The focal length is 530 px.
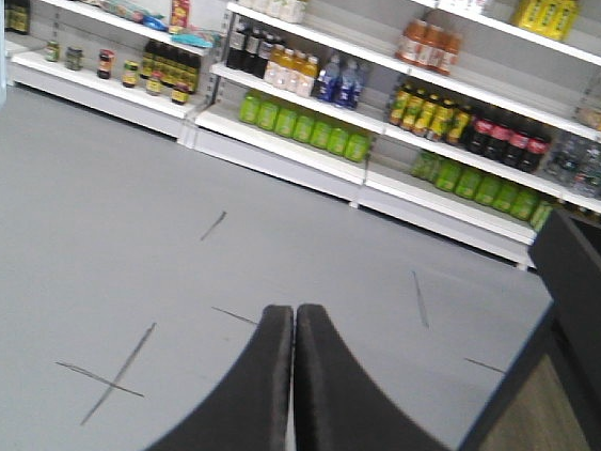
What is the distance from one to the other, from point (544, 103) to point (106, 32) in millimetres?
2414

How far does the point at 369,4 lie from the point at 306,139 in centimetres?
75.6

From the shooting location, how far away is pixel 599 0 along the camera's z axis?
250.6cm

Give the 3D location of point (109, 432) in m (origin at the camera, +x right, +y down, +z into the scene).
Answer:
(-0.419, 0.454, 1.178)

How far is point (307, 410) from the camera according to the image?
86 mm

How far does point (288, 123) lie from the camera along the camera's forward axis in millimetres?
2810

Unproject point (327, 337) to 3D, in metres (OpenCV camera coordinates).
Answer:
(0.005, 0.021, 0.100)

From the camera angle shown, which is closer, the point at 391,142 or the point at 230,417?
the point at 230,417

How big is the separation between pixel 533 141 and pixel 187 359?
6.729 feet

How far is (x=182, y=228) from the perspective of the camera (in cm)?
202.2

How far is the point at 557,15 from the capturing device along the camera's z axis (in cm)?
236.8

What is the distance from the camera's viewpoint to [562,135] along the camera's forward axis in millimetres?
2772

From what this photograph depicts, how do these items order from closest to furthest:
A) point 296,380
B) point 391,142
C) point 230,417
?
point 230,417, point 296,380, point 391,142

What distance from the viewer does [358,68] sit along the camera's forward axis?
8.950ft

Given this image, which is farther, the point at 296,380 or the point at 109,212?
the point at 109,212

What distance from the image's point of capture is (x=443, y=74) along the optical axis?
104.66 inches

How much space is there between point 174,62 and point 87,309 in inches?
68.92

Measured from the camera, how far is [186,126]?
8.853ft

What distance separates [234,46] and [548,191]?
172.8cm

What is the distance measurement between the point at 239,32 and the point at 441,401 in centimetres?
196.0

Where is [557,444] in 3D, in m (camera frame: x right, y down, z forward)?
(0.411, 0.349, 0.865)

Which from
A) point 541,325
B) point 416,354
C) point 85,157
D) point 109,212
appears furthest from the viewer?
point 85,157
